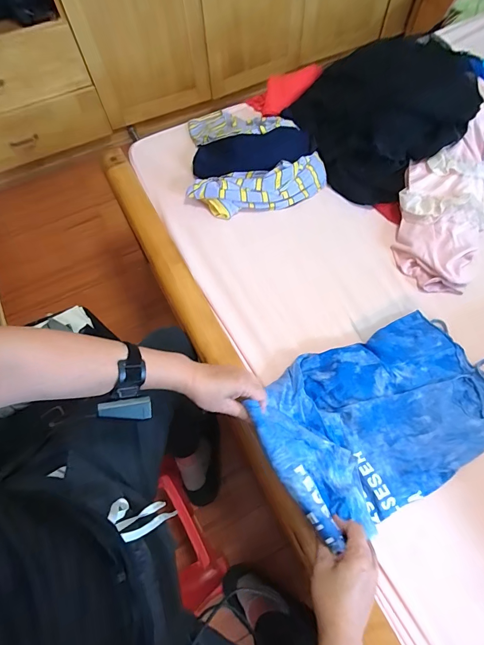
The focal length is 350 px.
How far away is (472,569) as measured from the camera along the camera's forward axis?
1.766 feet

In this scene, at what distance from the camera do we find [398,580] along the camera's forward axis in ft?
1.78

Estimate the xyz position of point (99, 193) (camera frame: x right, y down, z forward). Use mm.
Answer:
(-616, -558, 1538)

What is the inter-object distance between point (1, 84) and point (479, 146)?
59.30 inches

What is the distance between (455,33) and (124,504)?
166.0 cm

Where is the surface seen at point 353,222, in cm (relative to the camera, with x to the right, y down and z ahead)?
(28.2, -25.0, 87.1)

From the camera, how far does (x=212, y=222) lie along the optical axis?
86.5 centimetres

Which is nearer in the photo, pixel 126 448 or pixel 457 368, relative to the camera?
pixel 126 448

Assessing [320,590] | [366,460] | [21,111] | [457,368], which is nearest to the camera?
[320,590]

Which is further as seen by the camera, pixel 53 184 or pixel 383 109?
pixel 53 184

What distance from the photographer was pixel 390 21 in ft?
5.77

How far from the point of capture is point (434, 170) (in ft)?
2.69

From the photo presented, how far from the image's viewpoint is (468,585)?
530 millimetres

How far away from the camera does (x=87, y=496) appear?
0.45 metres

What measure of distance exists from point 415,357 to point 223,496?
0.71 m

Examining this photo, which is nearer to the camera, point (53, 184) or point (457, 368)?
point (457, 368)

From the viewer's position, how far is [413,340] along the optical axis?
0.69 m

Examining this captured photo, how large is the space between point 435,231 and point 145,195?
2.198 ft

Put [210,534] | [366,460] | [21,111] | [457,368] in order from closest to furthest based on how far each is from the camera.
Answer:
[366,460] → [457,368] → [210,534] → [21,111]

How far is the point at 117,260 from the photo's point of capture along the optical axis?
1.34m

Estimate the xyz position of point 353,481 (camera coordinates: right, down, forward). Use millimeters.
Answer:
(189, 270, 579)

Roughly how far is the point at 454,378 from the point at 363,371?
0.17 meters

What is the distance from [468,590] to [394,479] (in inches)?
7.43
